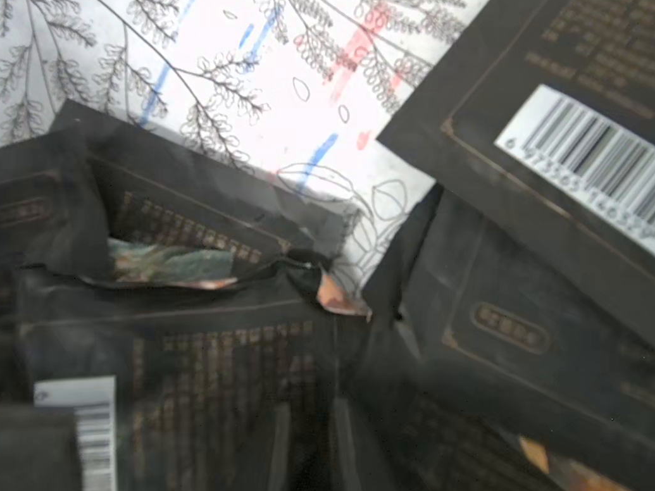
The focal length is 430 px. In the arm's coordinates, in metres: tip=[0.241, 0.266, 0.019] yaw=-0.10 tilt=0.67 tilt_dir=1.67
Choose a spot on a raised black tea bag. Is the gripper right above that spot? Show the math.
Raised black tea bag: pixel (208, 369)
Spot straight below the gripper: (313, 427)
Offset right in the image ≈ -0.022 m
Offset up in the image ≈ 0.012 m
Image right, in the arm's axes = (cos(yaw), sin(yaw)) = (cos(-0.10), sin(-0.10)) = (0.995, -0.100)
Image up, in the arm's axes = (-sin(yaw), cos(yaw)) = (0.100, 0.995)
Move = offset right × image right + offset up × image up = -0.022 × (0.995, -0.100) + 0.012 × (0.100, 0.995) = (-0.021, 0.014) m
New position = tip + move = (0.241, 0.266) + (-0.021, 0.014) = (0.220, 0.280) m
Length of the move = √((-0.021)² + 0.014²) = 0.025 m
Lined up (within 0.02 m)? 0.025 ≥ 0.02, so no
